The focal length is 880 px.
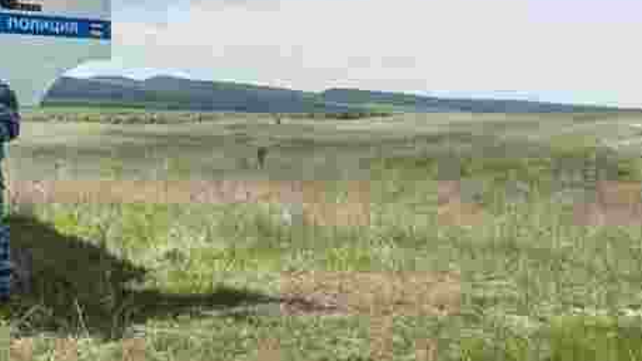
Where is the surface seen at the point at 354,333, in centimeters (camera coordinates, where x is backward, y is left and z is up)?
(-661, -22, -110)

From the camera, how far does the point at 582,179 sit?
27.5m

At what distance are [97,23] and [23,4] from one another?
30.5 inches

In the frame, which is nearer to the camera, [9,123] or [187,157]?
[9,123]

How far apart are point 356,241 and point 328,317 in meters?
4.27

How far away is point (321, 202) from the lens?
17321 millimetres

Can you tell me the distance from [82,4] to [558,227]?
9452 millimetres

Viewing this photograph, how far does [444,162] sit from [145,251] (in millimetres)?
23113

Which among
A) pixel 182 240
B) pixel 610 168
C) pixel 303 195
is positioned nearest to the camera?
pixel 182 240

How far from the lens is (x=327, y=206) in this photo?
16.0 metres

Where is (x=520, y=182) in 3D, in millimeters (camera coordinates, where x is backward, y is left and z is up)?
(-26281, -5629, -21)

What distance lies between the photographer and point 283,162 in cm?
3362

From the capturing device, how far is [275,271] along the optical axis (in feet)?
30.2

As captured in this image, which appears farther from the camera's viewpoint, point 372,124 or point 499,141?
point 372,124

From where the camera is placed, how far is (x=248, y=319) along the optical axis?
6955mm

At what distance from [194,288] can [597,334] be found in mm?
3426

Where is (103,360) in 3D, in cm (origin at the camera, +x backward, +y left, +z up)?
(-545, 135, -111)

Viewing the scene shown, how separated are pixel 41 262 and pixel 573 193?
17.6m

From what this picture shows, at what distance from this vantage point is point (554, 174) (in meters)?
28.7

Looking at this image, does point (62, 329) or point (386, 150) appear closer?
point (62, 329)

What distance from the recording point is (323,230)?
39.6 ft

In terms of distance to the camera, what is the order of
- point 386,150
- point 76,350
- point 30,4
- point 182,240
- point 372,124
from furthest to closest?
point 372,124 → point 386,150 → point 182,240 → point 30,4 → point 76,350

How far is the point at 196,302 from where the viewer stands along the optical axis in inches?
297
